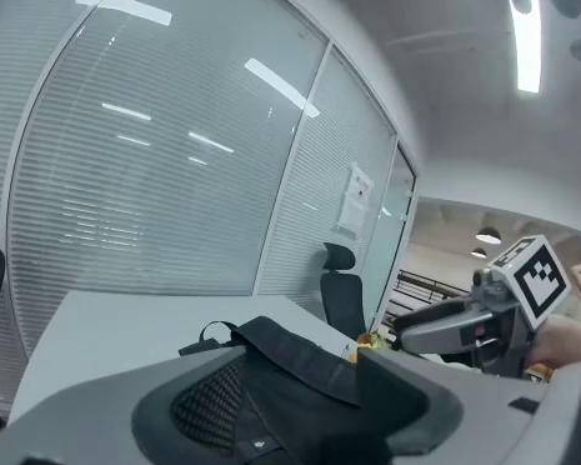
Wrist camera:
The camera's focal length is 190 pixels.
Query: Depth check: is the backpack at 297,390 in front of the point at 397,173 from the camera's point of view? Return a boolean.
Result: True
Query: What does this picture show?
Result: It shows a wide-angle view from a gripper over a table with a black backpack on it, in a room with glass partition walls and a second gripper device on the right.
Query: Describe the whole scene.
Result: A black backpack lies on a light-coloured table in an office-like room, with the camera's own dark gripper fingers in front of it. Behind the table are glass partitions with blinds and a black office chair with a headrest. On the right, a hand is at another gripper device that carries a white cube with black square markers.
